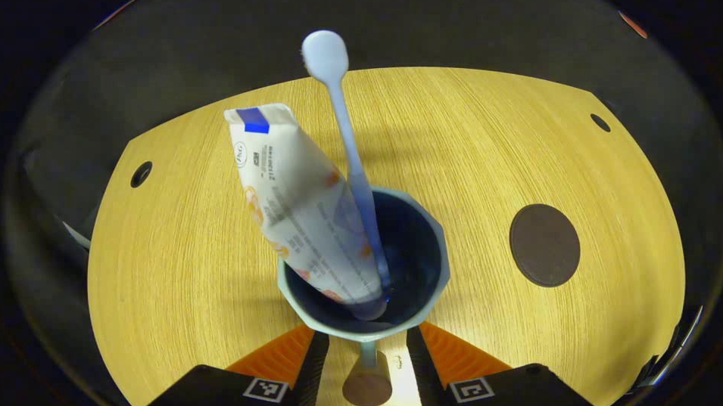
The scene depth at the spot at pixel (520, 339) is 18.2 cm.
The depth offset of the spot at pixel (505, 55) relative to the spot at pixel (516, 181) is 5.6 cm.
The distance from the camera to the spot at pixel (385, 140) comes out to 32.2 cm.
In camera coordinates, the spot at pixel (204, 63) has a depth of 27.3 cm.
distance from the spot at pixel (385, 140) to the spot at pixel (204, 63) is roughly 34.4 cm
